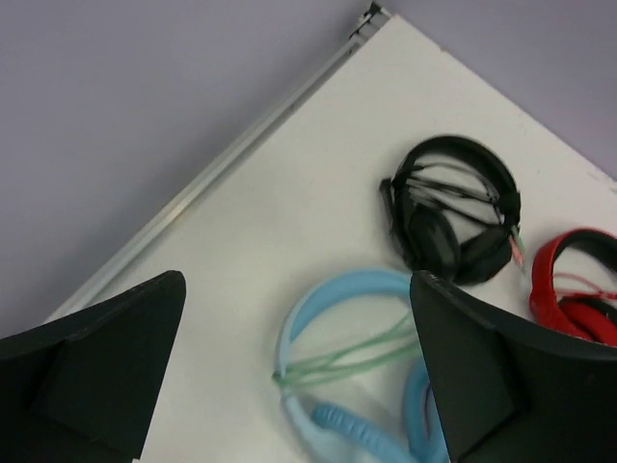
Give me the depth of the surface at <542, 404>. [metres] 0.065 m.
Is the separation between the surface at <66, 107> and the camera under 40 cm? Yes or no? Yes.
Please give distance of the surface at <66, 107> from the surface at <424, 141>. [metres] 0.377 m.
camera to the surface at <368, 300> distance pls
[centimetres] 43.6 cm.
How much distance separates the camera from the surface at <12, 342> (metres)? 0.081 m.
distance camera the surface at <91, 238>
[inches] 15.0 in.
